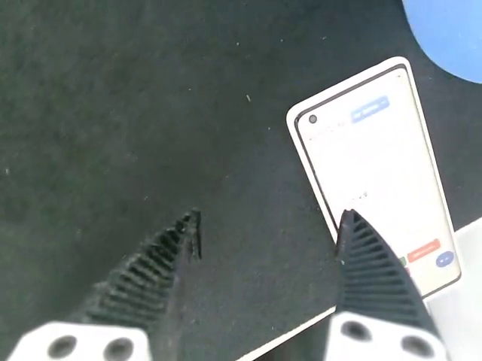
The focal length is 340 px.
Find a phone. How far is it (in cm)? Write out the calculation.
Position in the image: (358, 133)
Edge pixels: (322, 212), (436, 166)
Apparent size = √((436 − 322)² + (212 − 166)²) = 123 px
Real size ≈ 7.5 cm
Depth = focal length × real size / apparent size = 340 × 7.5 / 123 = 20.7 cm
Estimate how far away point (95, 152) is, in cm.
18.0
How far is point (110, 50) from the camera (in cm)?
16.8
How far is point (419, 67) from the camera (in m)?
0.19
